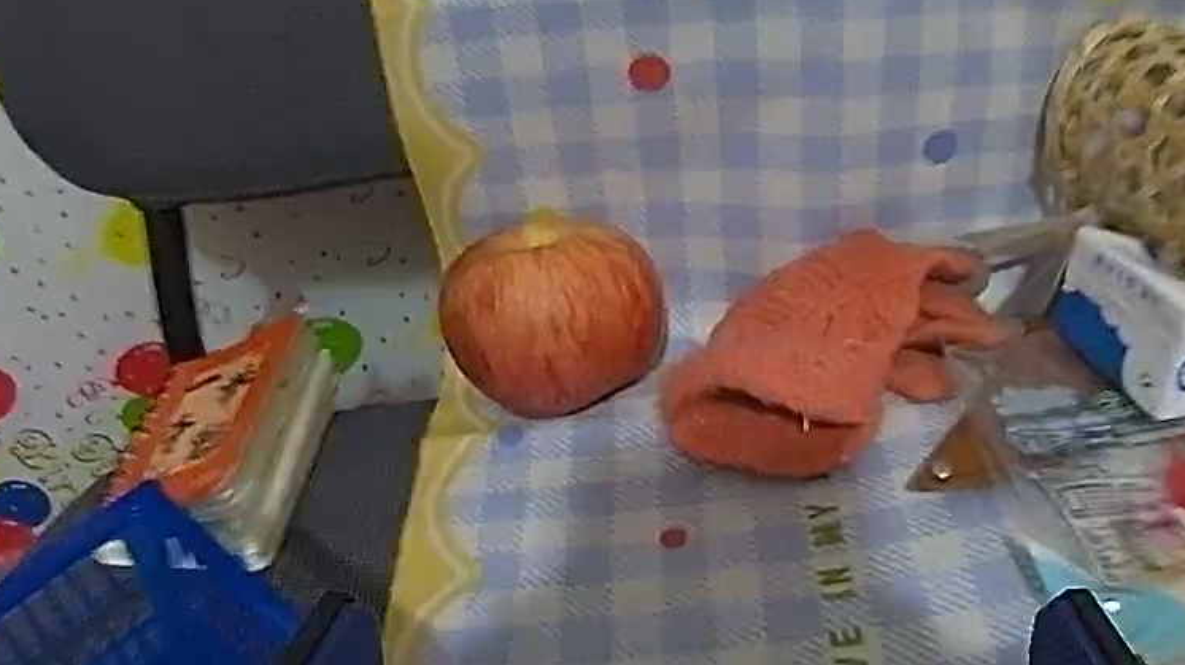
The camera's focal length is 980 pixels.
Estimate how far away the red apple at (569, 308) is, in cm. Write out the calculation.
Physical size ≈ 8.3 cm
Endpoints: (449, 359), (659, 271)
Size in pixels = √((659 − 449)² + (359 − 271)²) = 228 px
Depth = focal length × physical size / size in pixels = 980 × 8.3 / 228 = 35.7 cm
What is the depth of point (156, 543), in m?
0.25
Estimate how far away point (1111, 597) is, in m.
0.24
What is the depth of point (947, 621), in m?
0.27
